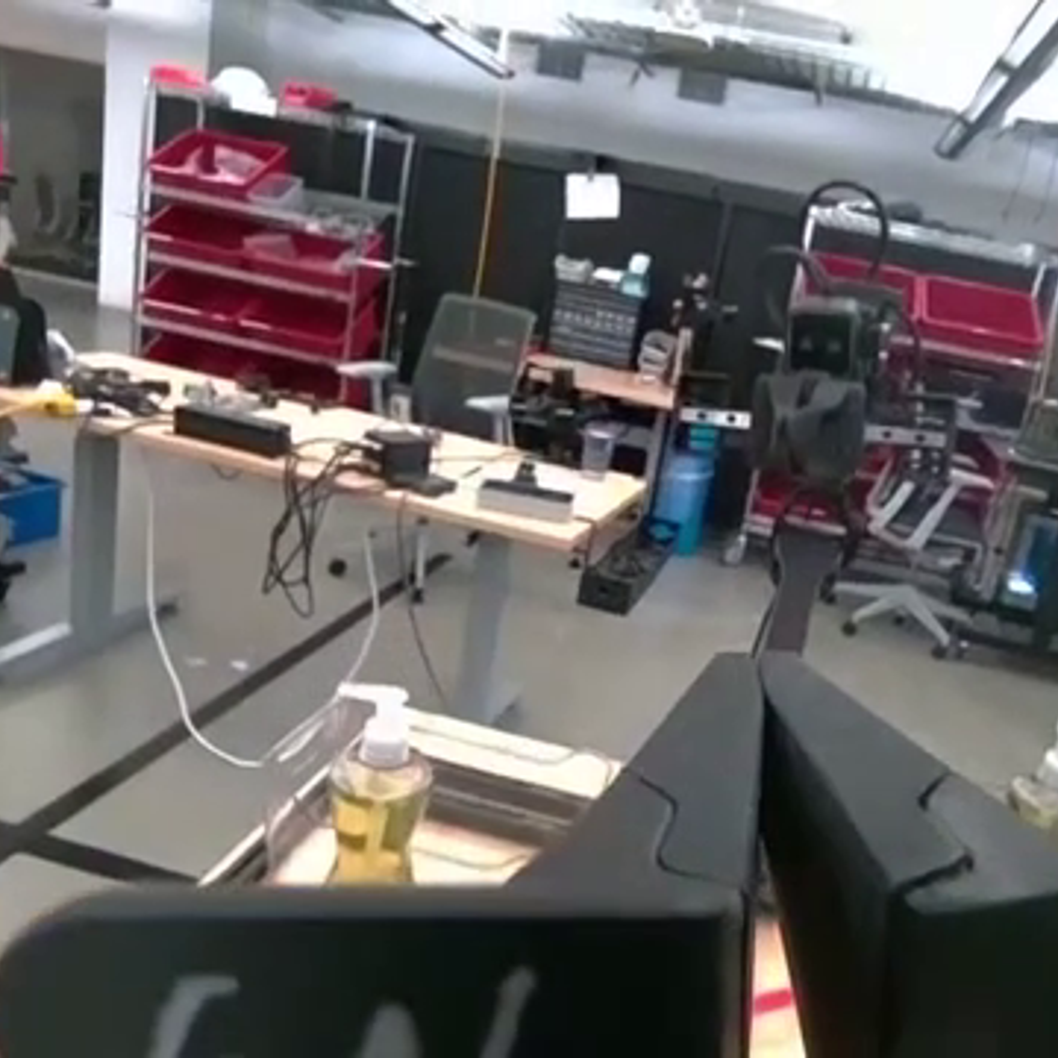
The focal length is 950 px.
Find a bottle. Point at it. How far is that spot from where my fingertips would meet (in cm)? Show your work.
Where the fingertips would meet: pixel (763, 703), depth ≈ 11.0 cm
Bottle: pixel (383, 774), depth ≈ 57.2 cm
Ahead = object depth − fingertip depth = 57.2 − 11.0 = 46.2 cm
Right of the fingertips ≈ -18.6 cm
Down from the fingertips ≈ 12.4 cm
Distance = √(ahead² + right² + down²) = √(46.2² + (-18.6)² + 12.4²) = 51.3 cm
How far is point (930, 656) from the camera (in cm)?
412.9
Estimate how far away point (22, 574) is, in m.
3.00
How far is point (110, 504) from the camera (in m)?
2.72
